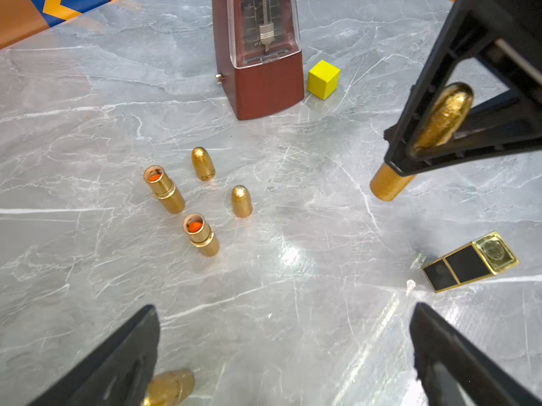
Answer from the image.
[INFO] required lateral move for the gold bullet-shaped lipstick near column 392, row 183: right
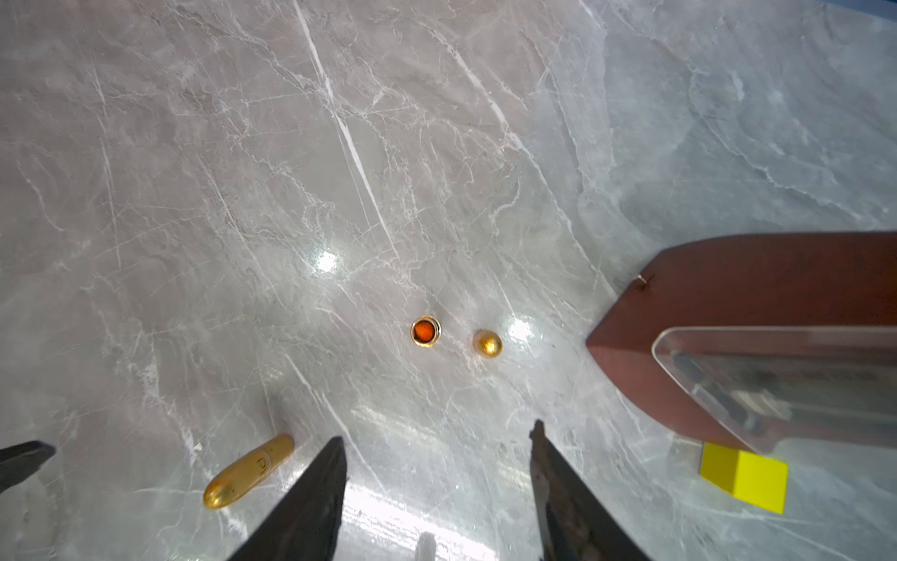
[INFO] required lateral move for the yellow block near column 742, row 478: right
